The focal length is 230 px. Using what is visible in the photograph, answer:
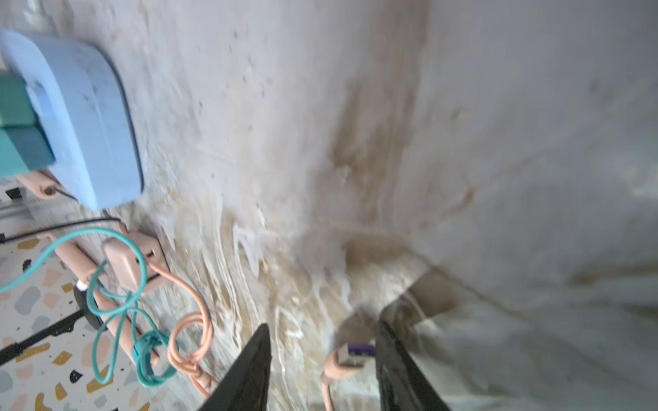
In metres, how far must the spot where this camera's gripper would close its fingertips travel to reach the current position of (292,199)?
0.05

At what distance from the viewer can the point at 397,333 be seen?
0.09 meters

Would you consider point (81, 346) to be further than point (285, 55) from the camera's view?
Yes

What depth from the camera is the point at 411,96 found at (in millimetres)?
62

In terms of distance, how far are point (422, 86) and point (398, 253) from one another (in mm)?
48

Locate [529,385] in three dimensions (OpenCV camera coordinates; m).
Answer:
(0.062, 0.051, 0.070)

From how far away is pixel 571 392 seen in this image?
64 mm

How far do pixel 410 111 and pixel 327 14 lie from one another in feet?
0.12

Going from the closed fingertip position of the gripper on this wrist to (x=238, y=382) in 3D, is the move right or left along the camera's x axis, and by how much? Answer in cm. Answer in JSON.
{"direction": "left", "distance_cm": 2.5}

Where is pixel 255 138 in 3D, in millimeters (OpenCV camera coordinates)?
(-29, -26, 97)

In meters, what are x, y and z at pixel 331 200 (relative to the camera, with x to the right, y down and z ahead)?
(0.003, -0.001, 0.086)

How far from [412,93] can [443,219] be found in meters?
0.03

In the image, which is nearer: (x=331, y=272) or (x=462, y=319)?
(x=462, y=319)

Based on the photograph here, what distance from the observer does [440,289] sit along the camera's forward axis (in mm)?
75

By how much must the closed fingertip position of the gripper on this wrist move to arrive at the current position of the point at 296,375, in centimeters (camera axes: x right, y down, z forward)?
(-1.8, 4.9, 4.8)

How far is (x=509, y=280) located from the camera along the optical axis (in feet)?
0.21

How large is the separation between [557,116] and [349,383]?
12.8 centimetres

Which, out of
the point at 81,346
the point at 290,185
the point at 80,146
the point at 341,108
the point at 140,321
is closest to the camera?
the point at 341,108

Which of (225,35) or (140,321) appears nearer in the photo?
(225,35)

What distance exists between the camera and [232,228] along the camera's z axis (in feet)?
0.42

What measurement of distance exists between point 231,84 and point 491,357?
13.0 cm

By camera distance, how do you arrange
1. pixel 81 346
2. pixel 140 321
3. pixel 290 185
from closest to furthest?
pixel 290 185, pixel 140 321, pixel 81 346

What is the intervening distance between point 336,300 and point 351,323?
0.01m

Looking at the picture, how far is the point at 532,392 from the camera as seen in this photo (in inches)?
2.76

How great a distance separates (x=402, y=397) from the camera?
6.5 cm

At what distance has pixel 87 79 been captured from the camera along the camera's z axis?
0.13 m

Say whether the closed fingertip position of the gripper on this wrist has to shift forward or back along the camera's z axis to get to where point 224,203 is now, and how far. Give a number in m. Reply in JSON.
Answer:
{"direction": "forward", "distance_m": 0.029}
